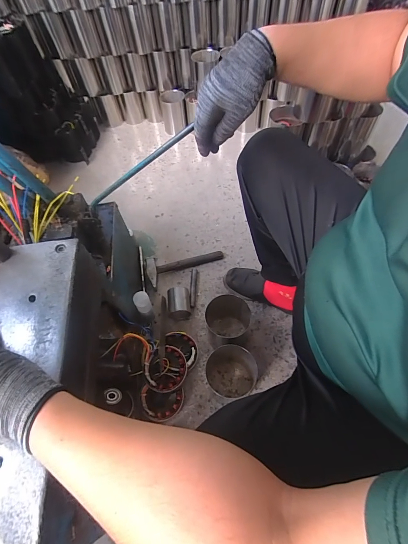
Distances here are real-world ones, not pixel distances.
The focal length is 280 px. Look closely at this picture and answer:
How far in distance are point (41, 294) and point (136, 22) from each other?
1284mm

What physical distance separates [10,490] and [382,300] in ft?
1.568

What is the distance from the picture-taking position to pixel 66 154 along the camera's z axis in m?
1.388

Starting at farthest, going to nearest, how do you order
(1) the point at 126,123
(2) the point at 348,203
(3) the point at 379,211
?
(1) the point at 126,123 → (2) the point at 348,203 → (3) the point at 379,211

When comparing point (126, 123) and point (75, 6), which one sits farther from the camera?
point (126, 123)

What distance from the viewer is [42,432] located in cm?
26.2

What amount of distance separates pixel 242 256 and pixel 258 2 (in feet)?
3.257

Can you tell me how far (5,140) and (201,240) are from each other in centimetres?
99.4

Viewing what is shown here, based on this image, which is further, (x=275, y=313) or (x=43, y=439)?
(x=275, y=313)

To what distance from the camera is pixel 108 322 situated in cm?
70.7

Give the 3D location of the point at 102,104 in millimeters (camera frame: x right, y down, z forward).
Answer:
(-516, -851, 1409)

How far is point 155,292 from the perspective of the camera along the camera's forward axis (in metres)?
0.940

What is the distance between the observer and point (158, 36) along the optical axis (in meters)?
1.239

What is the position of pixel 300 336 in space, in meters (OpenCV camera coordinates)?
(0.177, 0.119, 0.508)

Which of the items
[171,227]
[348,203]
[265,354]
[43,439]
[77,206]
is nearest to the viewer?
[43,439]

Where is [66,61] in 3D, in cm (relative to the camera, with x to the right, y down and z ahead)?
(-62.6, -95.6, 125.6)

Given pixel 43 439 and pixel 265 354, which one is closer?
pixel 43 439

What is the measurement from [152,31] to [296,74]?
1.175 m

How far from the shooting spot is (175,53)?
123.7cm

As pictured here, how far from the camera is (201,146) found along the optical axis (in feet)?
1.486

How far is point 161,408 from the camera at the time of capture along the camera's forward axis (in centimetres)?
75.2

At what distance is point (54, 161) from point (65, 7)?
0.611m

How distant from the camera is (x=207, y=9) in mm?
1084
